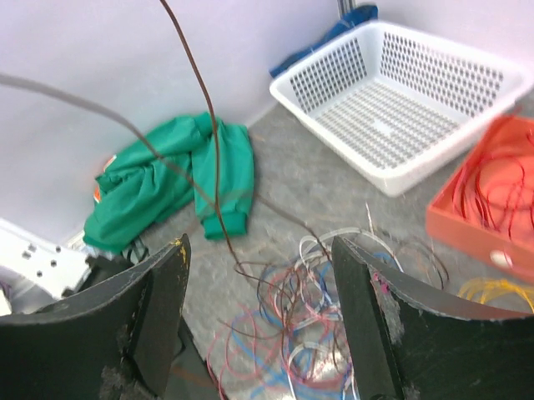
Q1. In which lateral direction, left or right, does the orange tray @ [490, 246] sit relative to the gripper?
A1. Right, judging by the image.

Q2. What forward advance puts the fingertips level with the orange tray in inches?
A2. Something like 4.6 inches.

